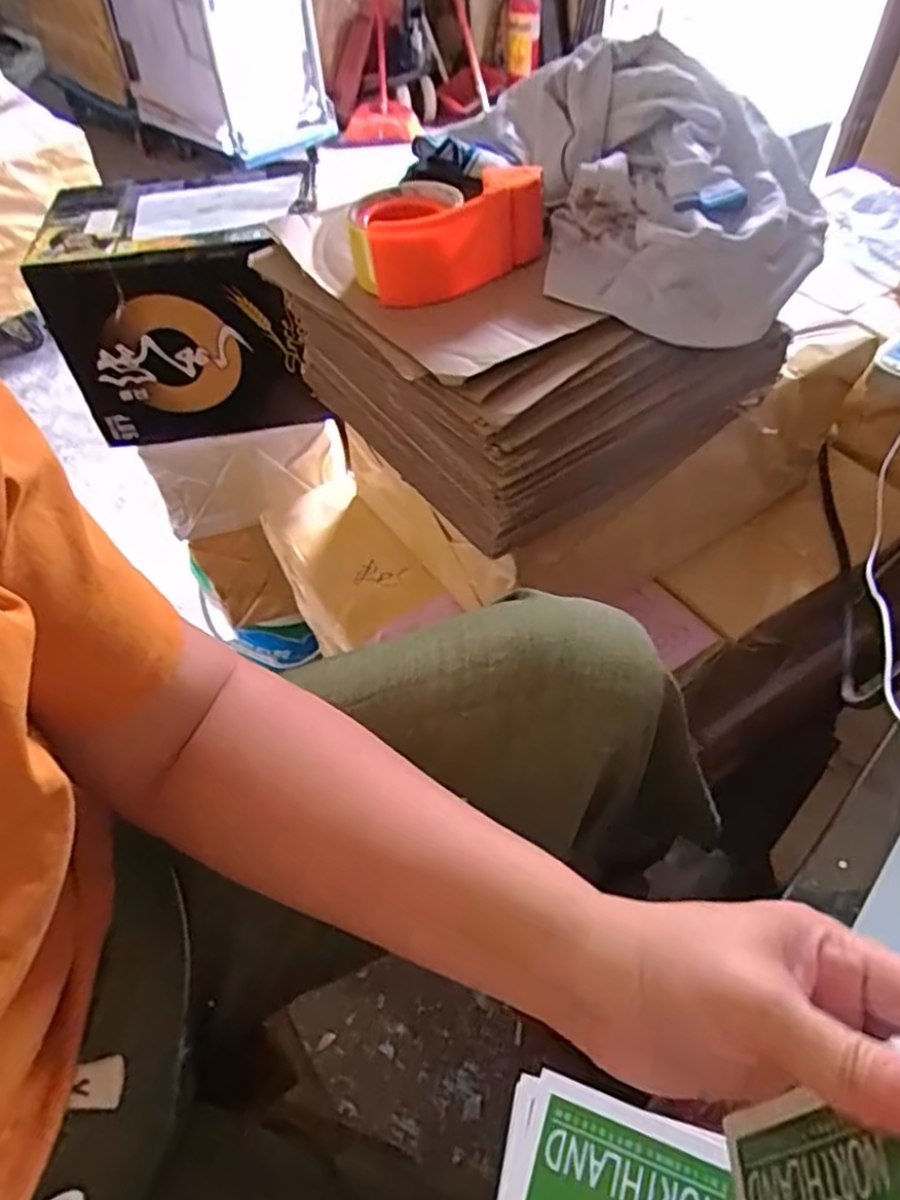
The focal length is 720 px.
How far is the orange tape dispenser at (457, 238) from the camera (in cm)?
55.5
